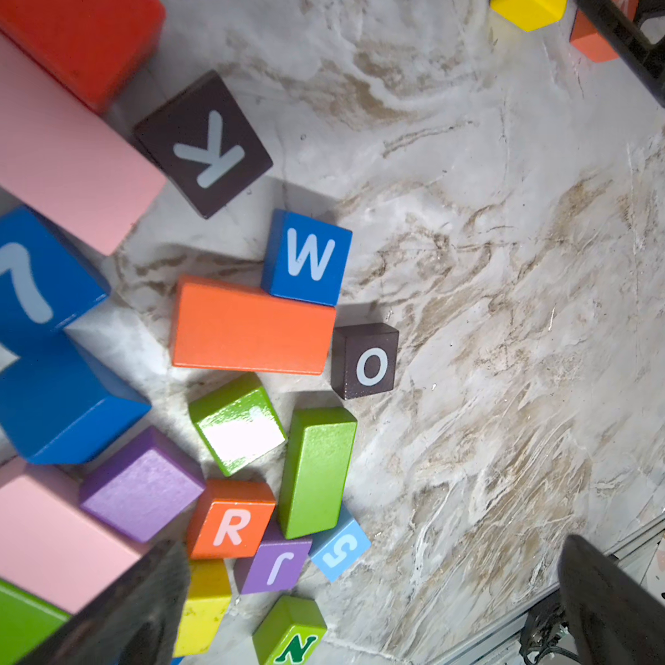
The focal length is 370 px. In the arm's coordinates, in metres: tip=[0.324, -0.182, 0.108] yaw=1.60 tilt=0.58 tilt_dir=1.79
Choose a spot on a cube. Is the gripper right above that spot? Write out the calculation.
Cube: pixel (233, 414)
Going straight down, the gripper lands at: (270, 413)
Error right in the image ≈ -0.015 m
Error up in the image ≈ 0.004 m
Image right, in the arm's axes = (cos(yaw), sin(yaw)) = (cos(1.60), sin(1.60)) = (-0.029, 1.000)
Image up, in the arm's axes = (-sin(yaw), cos(yaw)) = (-1.000, -0.029)
Move = error right × image right + error up × image up = -0.015 × (-0.029, 1.000) + 0.004 × (-1.000, -0.029) = (-0.004, -0.015) m
New position = tip + move = (0.324, -0.182) + (-0.004, -0.015) = (0.320, -0.197) m
Length of the move = √((-0.004)² + (-0.015)²) = 0.016 m
Lined up (within 0.02 m)? 0.016 < 0.02, so yes
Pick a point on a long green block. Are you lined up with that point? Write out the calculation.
Long green block: pixel (322, 428)
Going straight down, the gripper lands at: (270, 413)
Error right in the image ≈ 0.023 m
Error up in the image ≈ -0.015 m
Image right, in the arm's axes = (cos(yaw), sin(yaw)) = (cos(1.60), sin(1.60)) = (-0.029, 1.000)
Image up, in the arm's axes = (-sin(yaw), cos(yaw)) = (-1.000, -0.029)
Move = error right × image right + error up × image up = 0.023 × (-0.029, 1.000) + (-0.015) × (-1.000, -0.029) = (0.014, 0.023) m
New position = tip + move = (0.324, -0.182) + (0.014, 0.023) = (0.338, -0.159) m
Length of the move = √(0.014² + 0.023²) = 0.027 m
Lined up (within 0.02 m)? 0.027 ≥ 0.02, so no
